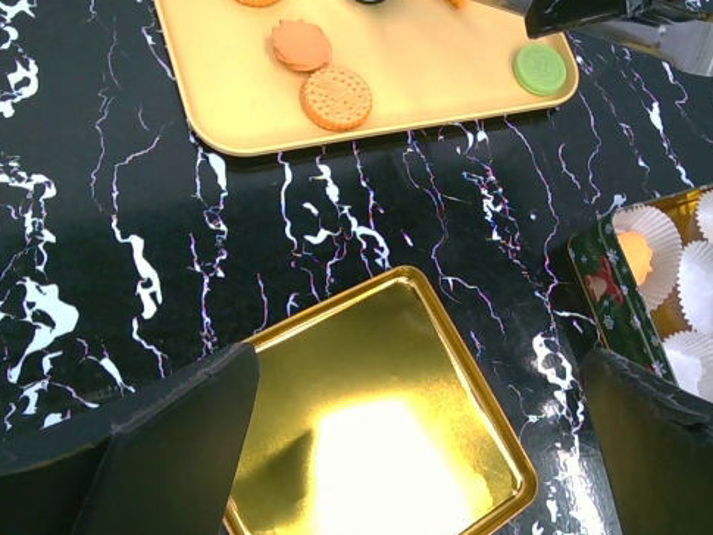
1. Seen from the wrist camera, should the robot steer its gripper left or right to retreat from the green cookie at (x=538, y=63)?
left
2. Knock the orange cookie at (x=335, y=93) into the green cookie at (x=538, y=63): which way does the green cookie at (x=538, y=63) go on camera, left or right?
right
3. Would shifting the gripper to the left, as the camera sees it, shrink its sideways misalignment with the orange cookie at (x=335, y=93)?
yes
